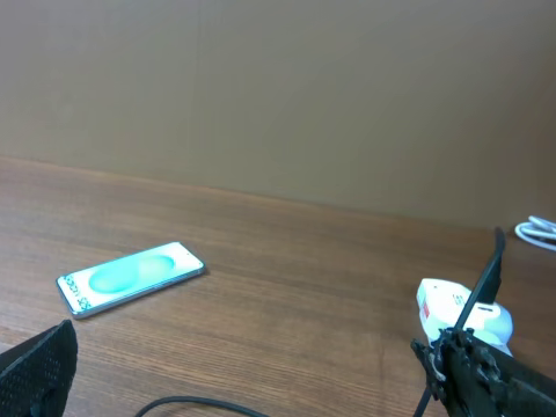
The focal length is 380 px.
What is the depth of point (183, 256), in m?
0.442
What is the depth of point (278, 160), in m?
0.630
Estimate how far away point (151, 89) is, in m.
0.615
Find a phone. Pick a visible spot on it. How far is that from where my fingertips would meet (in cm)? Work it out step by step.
Where the fingertips would meet: at (257, 345), depth ≈ 9.5 cm
Phone: at (108, 284), depth ≈ 38.6 cm
Forward = object depth - fingertip depth = 38.6 - 9.5 = 29.1 cm
Right of the fingertips ≈ -15.4 cm
Down from the fingertips ≈ 4.5 cm
Distance = √(forward² + right² + down²) = √(29.1² + (-15.4)² + 4.5²) = 33.2 cm
